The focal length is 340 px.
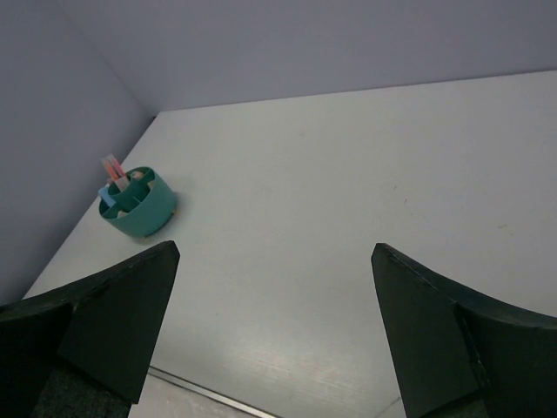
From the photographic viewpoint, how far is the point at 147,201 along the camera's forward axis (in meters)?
0.706

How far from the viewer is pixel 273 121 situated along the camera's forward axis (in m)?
0.867

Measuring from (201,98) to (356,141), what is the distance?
1.813ft

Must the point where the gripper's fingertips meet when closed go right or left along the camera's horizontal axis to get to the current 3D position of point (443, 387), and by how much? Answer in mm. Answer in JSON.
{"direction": "right", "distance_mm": 44}

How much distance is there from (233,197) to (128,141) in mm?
574

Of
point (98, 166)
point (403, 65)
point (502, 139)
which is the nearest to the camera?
point (502, 139)

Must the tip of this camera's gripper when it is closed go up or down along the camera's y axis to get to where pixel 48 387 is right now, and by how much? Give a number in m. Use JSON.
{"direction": "down", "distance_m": 0.019}

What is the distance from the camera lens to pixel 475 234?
508mm

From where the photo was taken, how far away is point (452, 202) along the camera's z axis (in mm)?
553

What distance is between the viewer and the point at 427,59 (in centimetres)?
71.2

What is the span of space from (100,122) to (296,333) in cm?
88.6

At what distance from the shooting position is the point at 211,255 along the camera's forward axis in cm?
67.1

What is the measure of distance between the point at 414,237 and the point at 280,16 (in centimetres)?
54.7

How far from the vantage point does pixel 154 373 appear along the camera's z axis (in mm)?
562

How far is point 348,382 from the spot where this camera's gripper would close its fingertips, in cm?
38.1

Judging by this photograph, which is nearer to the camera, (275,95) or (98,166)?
(275,95)

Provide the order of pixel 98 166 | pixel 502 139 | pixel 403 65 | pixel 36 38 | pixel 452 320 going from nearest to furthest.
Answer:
pixel 452 320, pixel 502 139, pixel 403 65, pixel 36 38, pixel 98 166

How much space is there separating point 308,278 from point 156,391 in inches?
11.88

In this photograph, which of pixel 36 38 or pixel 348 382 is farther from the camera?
pixel 36 38

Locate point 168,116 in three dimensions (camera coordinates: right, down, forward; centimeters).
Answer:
(-37.7, -28.9, 108.9)

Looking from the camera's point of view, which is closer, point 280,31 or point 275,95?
point 280,31

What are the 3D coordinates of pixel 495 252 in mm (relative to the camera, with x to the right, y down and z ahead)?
(298, 65, 482)

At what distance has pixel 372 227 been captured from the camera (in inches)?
22.77

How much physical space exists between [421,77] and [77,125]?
92.0 cm

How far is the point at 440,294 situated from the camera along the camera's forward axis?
0.087 meters

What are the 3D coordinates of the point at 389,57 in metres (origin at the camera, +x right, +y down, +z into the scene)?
(0.224, -0.324, 0.735)

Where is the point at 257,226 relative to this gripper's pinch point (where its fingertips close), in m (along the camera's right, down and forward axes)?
(-0.051, 0.021, 0.524)
